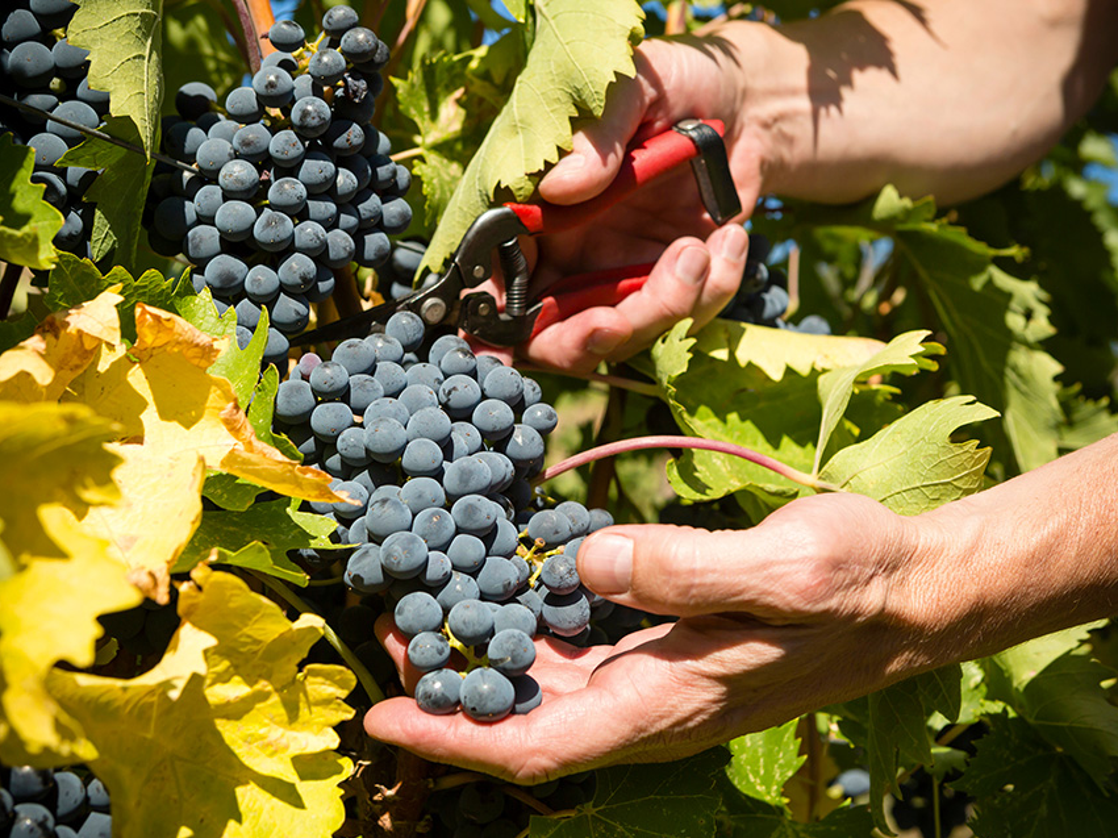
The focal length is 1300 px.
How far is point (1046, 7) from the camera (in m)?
0.660
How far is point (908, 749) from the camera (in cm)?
43.9
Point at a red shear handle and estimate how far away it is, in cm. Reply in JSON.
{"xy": [624, 182], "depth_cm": 49.7}
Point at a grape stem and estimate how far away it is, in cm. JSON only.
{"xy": [684, 443], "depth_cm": 46.4}
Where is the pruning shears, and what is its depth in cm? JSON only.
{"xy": [543, 221], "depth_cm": 48.3}
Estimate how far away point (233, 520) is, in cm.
39.4
